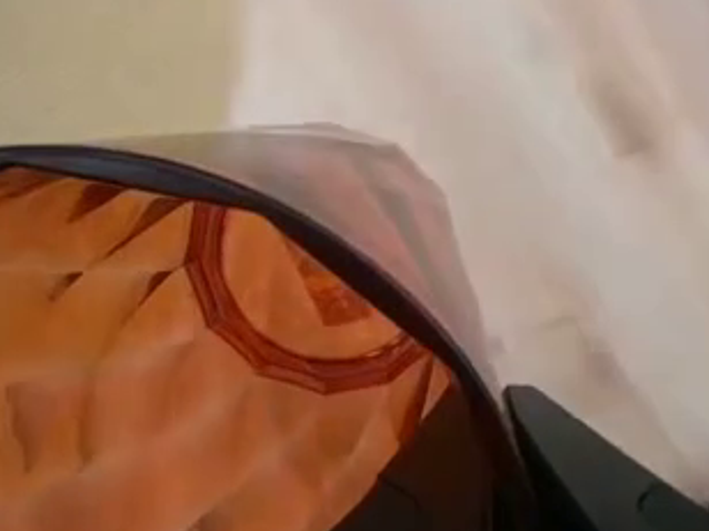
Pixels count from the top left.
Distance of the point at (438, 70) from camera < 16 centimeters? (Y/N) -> N
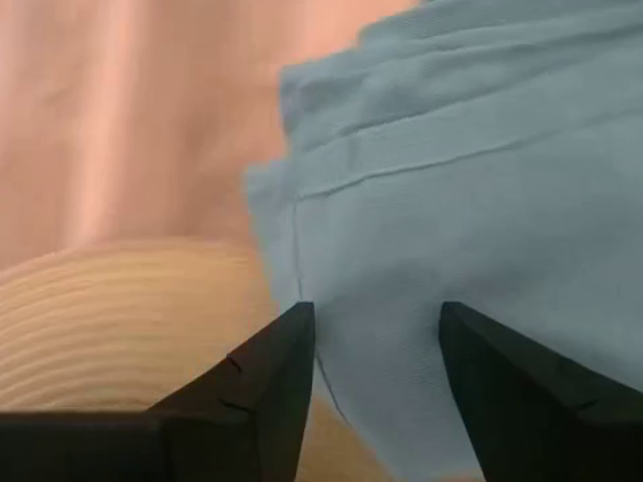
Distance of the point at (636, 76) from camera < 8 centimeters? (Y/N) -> N
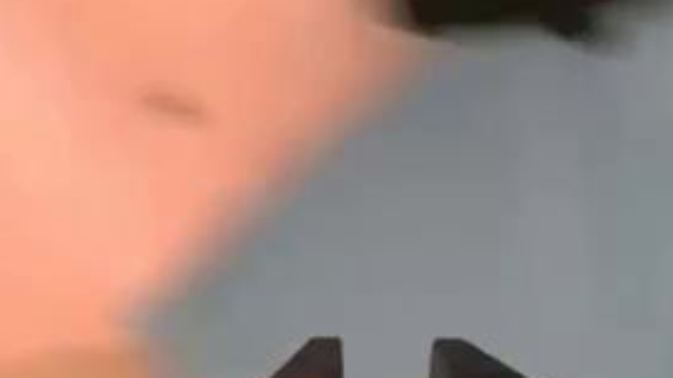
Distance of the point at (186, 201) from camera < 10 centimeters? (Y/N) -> N
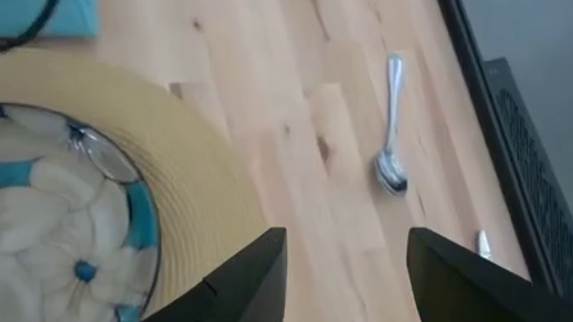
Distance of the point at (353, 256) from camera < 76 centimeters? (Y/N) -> Y
